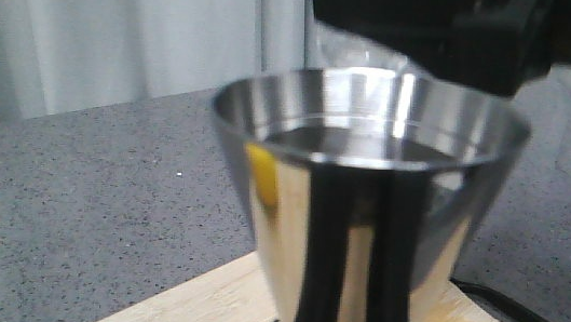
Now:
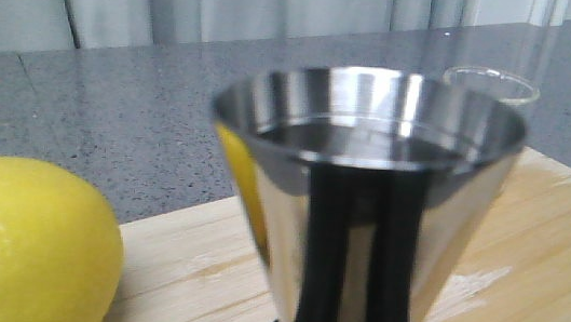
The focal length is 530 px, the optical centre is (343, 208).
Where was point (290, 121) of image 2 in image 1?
moved
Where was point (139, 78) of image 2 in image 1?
out of view
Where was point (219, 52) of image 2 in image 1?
[64, 126]
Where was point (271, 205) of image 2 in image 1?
moved
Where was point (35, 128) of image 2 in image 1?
out of view
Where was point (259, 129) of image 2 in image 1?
moved
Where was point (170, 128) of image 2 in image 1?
out of view
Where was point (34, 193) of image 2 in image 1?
out of view
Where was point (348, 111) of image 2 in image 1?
moved
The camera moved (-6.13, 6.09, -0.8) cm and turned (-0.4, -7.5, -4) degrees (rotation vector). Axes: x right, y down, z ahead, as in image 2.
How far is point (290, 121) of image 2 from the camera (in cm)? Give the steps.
Same point in image 1: it moved, so can't triangulate
Depth ~ 10.0 cm
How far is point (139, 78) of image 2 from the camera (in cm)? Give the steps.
Same point in image 1: out of view, so can't triangulate
Depth ~ 44.7 cm
